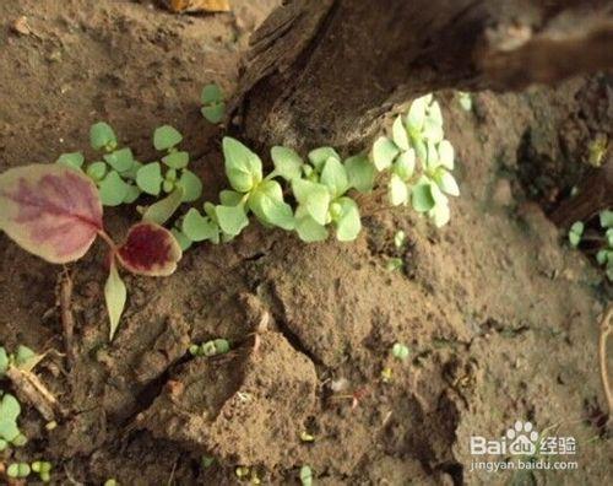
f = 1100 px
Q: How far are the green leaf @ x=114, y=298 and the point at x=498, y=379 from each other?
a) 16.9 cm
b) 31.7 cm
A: a
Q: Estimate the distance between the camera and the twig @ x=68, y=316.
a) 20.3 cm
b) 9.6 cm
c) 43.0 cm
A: c
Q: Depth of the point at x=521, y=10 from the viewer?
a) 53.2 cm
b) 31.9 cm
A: b
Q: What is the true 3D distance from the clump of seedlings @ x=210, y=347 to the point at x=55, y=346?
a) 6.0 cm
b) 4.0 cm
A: a
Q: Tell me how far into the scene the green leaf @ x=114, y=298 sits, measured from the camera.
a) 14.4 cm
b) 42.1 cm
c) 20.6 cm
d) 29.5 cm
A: b
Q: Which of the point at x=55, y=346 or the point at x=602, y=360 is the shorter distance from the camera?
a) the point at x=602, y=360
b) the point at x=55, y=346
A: b
